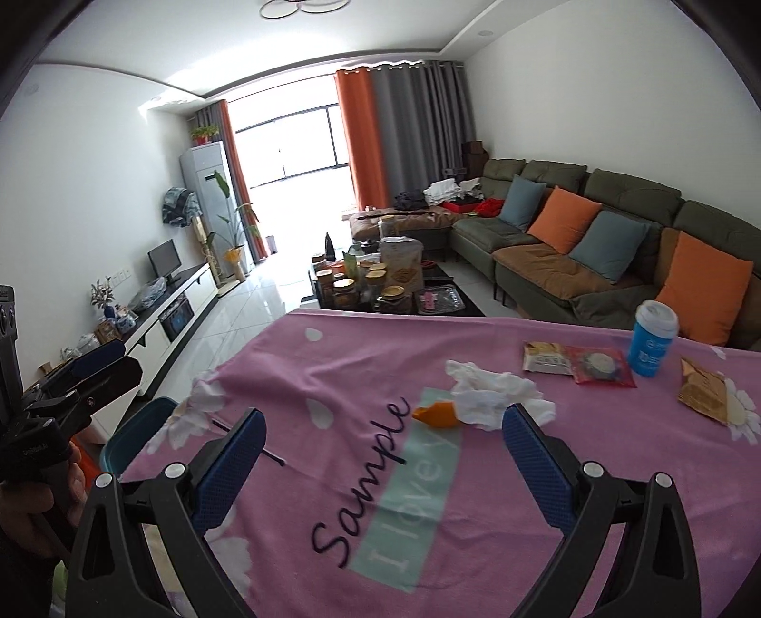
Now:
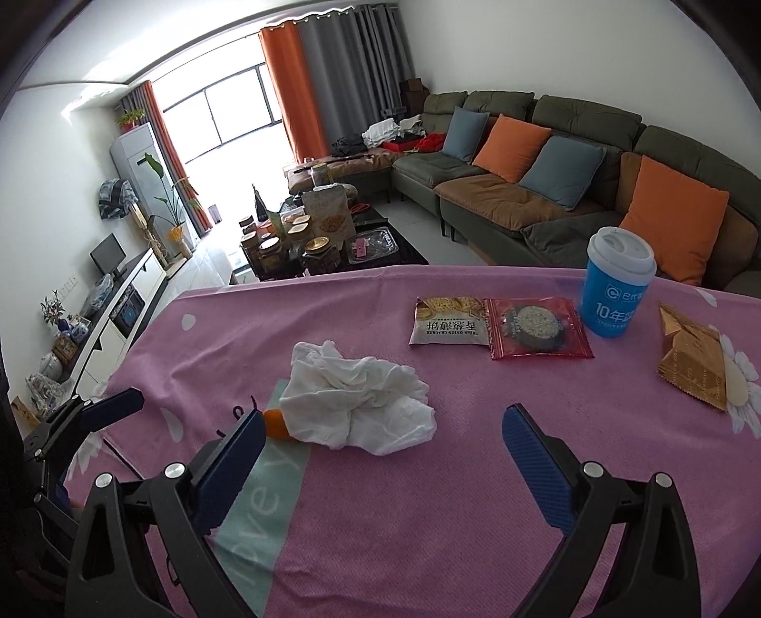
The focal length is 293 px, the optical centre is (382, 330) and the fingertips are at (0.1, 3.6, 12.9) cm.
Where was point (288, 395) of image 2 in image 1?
[459, 391]
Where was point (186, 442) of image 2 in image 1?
[340, 428]
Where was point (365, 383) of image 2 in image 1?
[506, 389]
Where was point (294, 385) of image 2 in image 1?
[460, 386]
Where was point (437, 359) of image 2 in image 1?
[542, 381]
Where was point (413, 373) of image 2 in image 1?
[535, 386]
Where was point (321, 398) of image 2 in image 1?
[482, 394]
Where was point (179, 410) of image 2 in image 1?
[332, 402]
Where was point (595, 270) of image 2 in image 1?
[640, 329]
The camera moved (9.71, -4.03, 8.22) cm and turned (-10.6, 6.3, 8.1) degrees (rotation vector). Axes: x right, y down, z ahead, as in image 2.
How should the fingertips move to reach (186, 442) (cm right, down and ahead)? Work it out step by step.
Match in image 1: (340, 428)
Lens distortion: too large to triangulate
Estimated depth ~ 18.4 cm
Right of the camera ~ -15.9 cm
Down from the camera ~ 9.0 cm
Offset = (right, down, depth) - fingertips = (-15.9, 9.0, 18.4) - (0.1, 3.6, 12.9) = (-16.0, 5.4, 5.5) cm
Between the fingers? no
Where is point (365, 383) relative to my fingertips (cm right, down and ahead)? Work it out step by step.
Match in image 1: (506, 389)
Lens distortion: too large to triangulate
Estimated depth ~ 17.5 cm
Right of the camera = (x - centre x) * depth / focal length = (365 - 382) * 17.5 / 293 = -1.0 cm
Down from the camera = (y - centre y) * depth / focal length = (383 - 330) * 17.5 / 293 = 3.2 cm
Offset = (right, down, depth) - fingertips = (-1.0, 3.2, 17.5) - (0.1, 3.6, 12.9) = (-1.1, -0.4, 4.6) cm
Between the fingers? no
